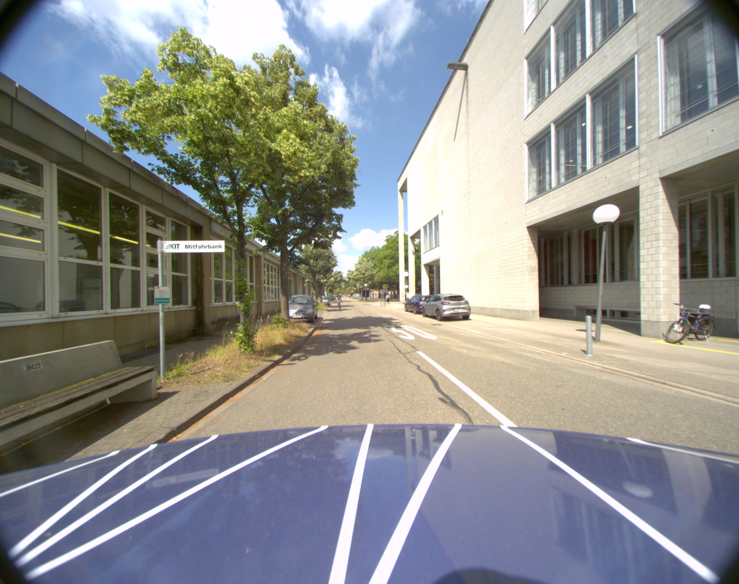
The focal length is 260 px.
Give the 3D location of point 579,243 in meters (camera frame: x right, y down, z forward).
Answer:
(10.72, -2.64, 13.36)

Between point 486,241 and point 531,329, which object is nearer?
point 531,329

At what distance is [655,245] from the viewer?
7647 millimetres

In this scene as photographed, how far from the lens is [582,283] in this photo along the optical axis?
13.4 meters

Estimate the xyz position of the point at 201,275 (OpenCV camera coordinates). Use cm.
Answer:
(-650, -73, 993)

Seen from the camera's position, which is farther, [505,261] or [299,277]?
[299,277]

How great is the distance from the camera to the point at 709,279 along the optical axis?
842 cm

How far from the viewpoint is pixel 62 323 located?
542 centimetres

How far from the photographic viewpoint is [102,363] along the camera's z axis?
11.6 feet

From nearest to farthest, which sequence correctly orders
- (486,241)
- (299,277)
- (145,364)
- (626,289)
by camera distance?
(145,364)
(626,289)
(486,241)
(299,277)

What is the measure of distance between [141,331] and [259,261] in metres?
10.8

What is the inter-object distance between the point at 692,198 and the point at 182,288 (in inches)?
717

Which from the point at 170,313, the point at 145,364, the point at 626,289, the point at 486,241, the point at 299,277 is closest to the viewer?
the point at 145,364

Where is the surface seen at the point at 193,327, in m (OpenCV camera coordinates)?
(-6.74, 1.24, 9.86)

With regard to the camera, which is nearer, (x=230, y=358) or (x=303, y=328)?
(x=230, y=358)

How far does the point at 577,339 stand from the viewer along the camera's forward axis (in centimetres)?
885

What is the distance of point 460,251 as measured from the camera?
2018cm

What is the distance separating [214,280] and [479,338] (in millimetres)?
11857

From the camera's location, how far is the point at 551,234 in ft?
45.2

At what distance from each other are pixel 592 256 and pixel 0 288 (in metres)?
25.0

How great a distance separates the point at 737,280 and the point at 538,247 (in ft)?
28.7

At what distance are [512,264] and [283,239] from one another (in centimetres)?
1173

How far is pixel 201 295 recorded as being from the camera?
997 cm
